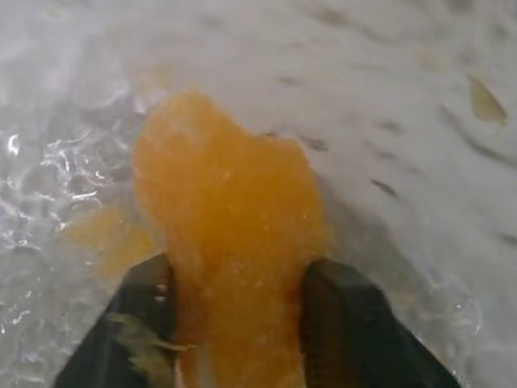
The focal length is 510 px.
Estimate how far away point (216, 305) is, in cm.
8.9
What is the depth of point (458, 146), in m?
0.097
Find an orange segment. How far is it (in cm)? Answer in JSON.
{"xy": [231, 197], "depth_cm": 8.6}
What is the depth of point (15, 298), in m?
0.117
